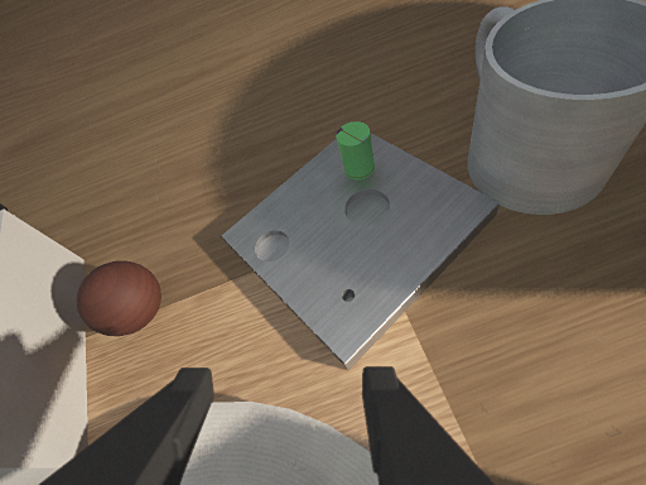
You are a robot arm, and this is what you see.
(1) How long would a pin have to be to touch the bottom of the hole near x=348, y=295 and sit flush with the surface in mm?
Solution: 11
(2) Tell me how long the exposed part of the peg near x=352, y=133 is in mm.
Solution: 29
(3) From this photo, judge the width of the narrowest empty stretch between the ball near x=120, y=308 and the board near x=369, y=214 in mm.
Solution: 45
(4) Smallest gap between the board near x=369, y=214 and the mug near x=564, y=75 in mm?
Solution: 7
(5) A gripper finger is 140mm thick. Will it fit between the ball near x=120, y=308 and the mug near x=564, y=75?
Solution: Yes.
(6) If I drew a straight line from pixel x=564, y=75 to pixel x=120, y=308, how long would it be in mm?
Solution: 276
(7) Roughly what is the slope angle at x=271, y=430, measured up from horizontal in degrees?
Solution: 11
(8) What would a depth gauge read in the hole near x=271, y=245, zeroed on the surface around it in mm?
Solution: 4
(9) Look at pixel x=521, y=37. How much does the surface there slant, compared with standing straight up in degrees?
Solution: 0
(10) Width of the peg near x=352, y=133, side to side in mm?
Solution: 19
